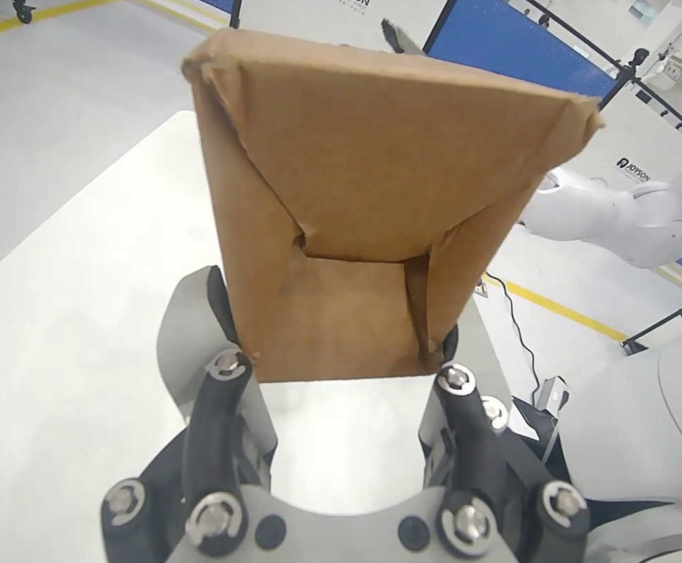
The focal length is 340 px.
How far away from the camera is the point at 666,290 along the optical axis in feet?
9.857

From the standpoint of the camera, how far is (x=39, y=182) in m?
1.141

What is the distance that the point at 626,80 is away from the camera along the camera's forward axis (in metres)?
2.500

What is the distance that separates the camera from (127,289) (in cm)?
37.8

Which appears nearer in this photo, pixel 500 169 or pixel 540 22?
pixel 500 169

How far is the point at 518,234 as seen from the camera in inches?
99.24

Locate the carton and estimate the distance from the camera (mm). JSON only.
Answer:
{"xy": [373, 201], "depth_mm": 79}

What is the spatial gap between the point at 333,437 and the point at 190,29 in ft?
10.328

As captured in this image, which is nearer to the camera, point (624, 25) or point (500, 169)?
point (500, 169)

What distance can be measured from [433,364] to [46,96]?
205.6 cm

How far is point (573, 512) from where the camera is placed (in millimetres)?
65

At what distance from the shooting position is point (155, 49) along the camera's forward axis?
2.088m

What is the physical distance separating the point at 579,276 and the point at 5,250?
3181 mm

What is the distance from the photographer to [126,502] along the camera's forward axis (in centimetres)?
6.8

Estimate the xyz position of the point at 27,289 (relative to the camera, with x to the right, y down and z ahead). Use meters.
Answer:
(-0.319, 0.007, 0.329)

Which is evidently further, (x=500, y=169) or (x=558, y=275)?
(x=558, y=275)

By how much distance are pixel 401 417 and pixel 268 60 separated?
17.34 inches

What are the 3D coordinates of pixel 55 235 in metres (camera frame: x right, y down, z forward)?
(-0.329, -0.054, 0.378)
